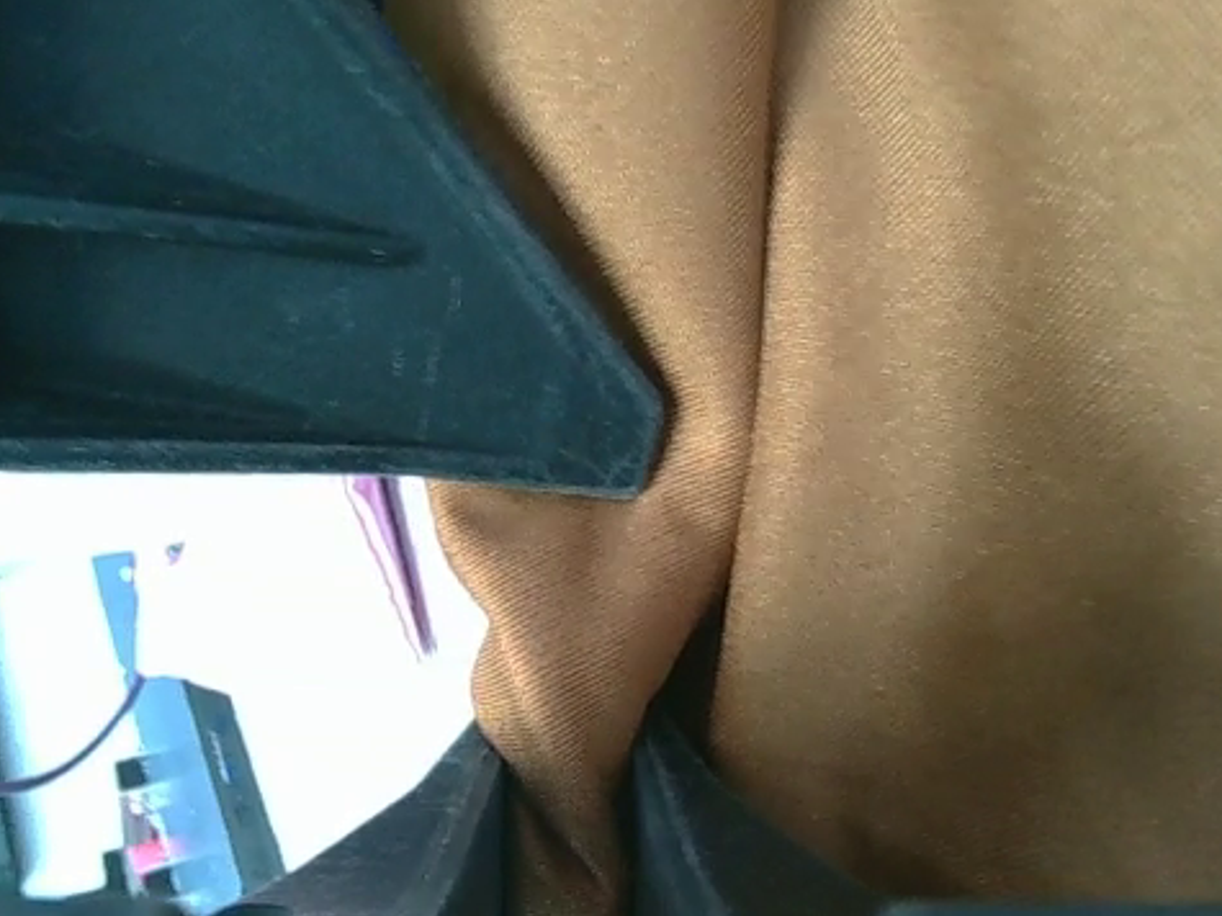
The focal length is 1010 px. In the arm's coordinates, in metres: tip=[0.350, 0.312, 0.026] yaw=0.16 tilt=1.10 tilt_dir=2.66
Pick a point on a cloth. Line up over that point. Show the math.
Cloth: at (1002, 271)
Going straight down, the gripper lands at: (607, 719)
Offset right in the image ~ 0.058 m
Offset up in the image ~ 0.065 m
Image right, in the arm's axes = (cos(yaw), sin(yaw)) = (cos(0.16), sin(0.16)) = (0.987, 0.159)
Image up, in the arm's axes = (-sin(yaw), cos(yaw)) = (-0.159, 0.987)
Move = offset right * image right + offset up * image up = 0.058 * (0.987, 0.159) + 0.065 * (-0.159, 0.987) = (0.047, 0.073) m
New position = tip + move = (0.350, 0.312) + (0.047, 0.073) = (0.397, 0.385) m
Distance to move = sqrt(0.047**2 + 0.073**2) = 0.087 m
Lined up before the move (within 0.02 m)? 0.087 >= 0.02, so no
